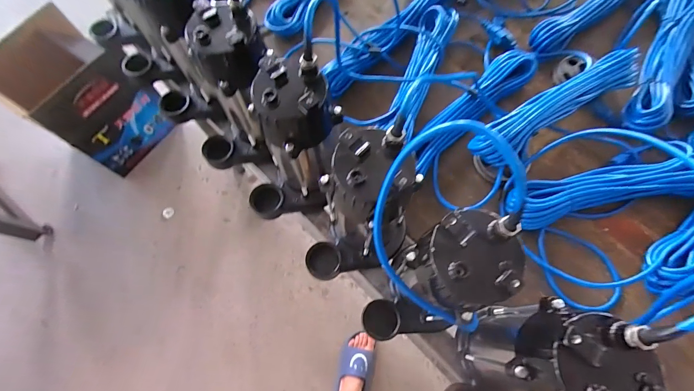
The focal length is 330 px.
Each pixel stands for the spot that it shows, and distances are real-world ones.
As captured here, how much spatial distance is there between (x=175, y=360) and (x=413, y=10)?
1.405 m

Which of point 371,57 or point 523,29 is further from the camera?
point 523,29

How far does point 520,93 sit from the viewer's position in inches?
25.41

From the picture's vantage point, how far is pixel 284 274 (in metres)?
1.304

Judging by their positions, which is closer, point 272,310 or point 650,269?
point 650,269

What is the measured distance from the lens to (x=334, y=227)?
1.684 feet

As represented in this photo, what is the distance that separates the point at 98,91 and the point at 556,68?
4.949ft

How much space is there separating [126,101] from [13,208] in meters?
0.637

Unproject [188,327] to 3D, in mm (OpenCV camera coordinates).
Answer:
(-610, 506, 1268)

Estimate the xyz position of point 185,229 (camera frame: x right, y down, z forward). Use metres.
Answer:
(-0.672, 0.140, 1.372)

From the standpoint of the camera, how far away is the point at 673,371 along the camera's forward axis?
0.448 meters

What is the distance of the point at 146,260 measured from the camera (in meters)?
1.350

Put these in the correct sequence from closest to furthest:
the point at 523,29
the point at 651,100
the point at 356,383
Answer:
1. the point at 651,100
2. the point at 523,29
3. the point at 356,383

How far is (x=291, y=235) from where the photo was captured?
4.359 feet

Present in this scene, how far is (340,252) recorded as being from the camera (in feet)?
1.626

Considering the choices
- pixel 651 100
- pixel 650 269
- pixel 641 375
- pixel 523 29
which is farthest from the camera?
pixel 523 29

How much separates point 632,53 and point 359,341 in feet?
3.551

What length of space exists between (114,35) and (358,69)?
51.2 cm

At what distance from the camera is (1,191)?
141.2 cm

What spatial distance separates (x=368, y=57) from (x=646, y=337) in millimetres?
565

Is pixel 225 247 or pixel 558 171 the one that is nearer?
pixel 558 171

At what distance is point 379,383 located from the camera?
46.13 inches

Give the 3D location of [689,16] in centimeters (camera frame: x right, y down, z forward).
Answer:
(64.0, -33.4, 61.5)
